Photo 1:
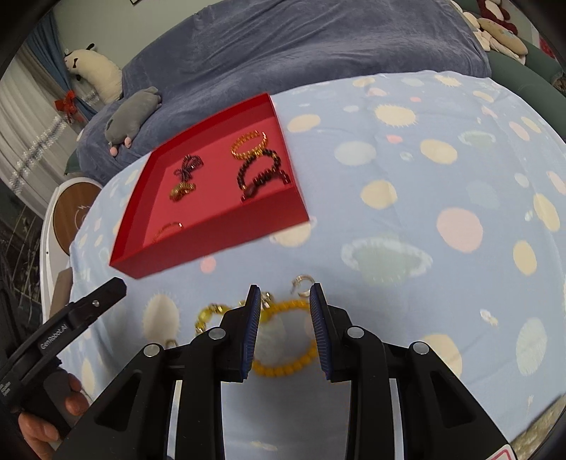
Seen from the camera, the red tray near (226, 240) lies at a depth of 0.202 metres.
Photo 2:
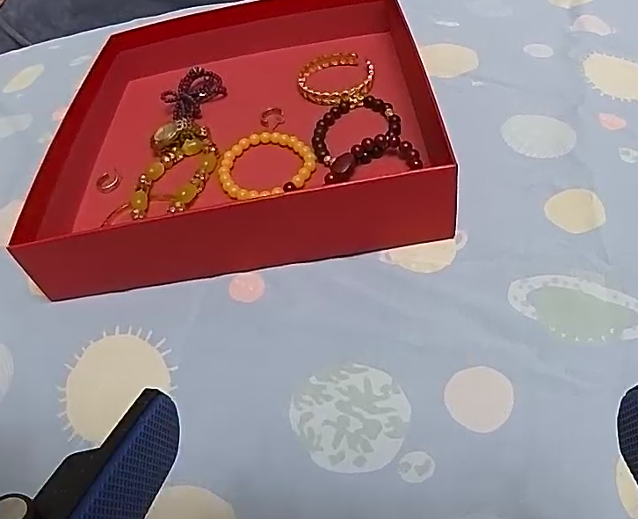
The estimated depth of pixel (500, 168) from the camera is 0.306 metres.
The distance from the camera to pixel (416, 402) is 0.225 metres.
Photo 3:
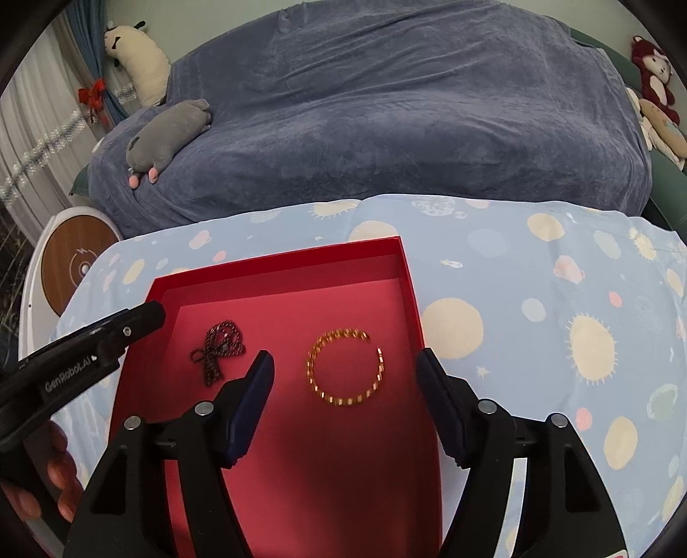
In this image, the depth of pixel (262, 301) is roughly 0.239 metres.
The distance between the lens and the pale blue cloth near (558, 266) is 0.201 metres.
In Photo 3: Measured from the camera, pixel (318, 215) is 0.305 metres away.
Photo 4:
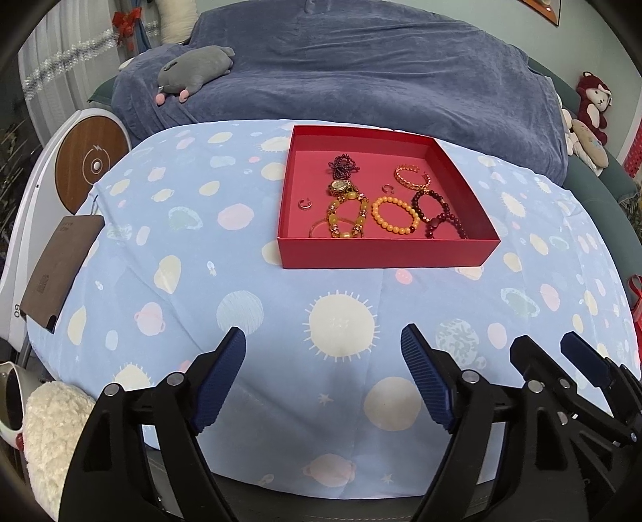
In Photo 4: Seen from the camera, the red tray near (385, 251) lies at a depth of 0.231 metres.
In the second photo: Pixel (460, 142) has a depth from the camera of 0.327 metres.
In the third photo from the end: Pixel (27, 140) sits 0.429 metres from the camera.
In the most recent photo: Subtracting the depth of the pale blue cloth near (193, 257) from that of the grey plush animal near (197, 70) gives 0.493 metres.
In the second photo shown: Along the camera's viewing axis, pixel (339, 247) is 0.277 metres out.
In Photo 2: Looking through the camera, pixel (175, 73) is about 0.442 metres away.
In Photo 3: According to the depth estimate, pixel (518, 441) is 0.060 metres from the camera.
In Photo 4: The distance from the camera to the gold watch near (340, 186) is 0.313 metres.
